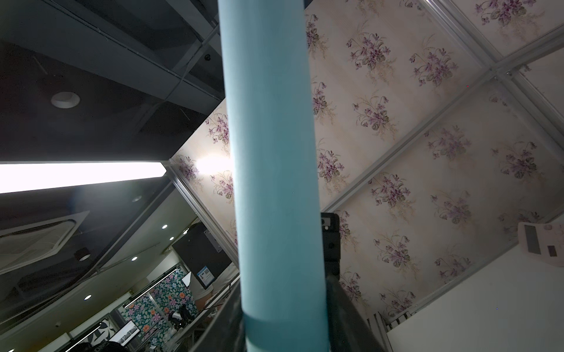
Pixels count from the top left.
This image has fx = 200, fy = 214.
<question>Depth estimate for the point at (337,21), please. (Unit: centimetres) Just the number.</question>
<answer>67.7</answer>
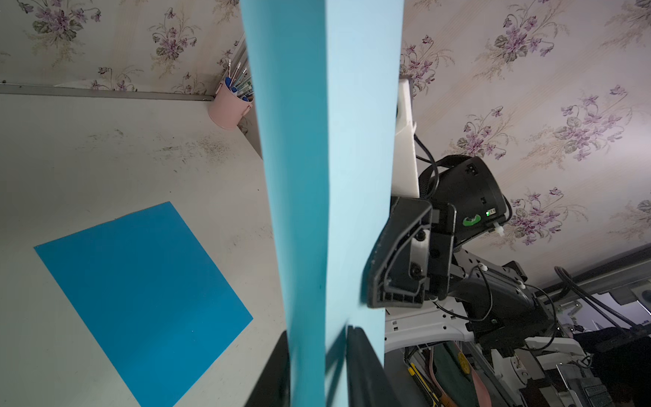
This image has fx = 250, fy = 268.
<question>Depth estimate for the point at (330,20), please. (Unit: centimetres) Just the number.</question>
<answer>4.7</answer>
